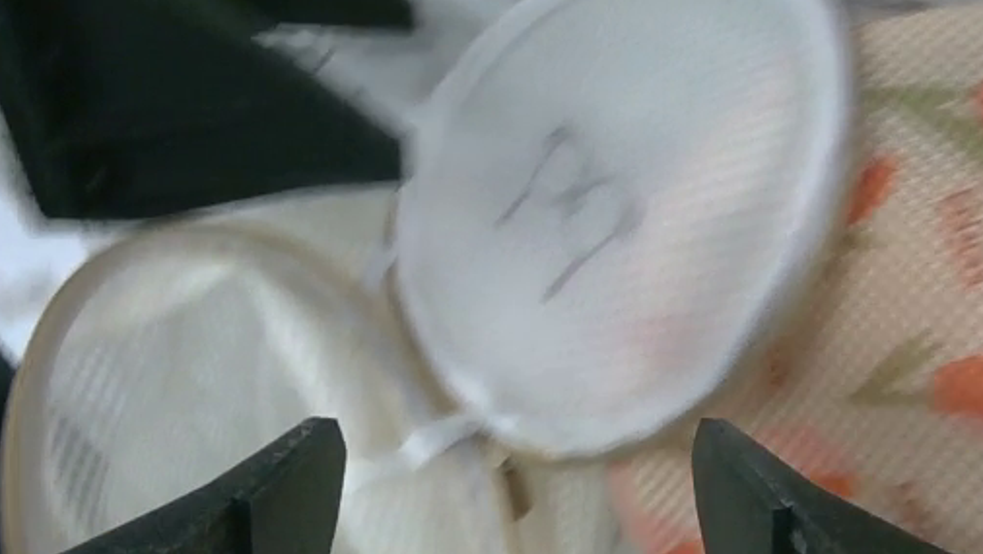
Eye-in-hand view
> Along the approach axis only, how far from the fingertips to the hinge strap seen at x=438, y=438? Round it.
about 2 in
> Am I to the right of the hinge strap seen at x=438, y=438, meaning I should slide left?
yes
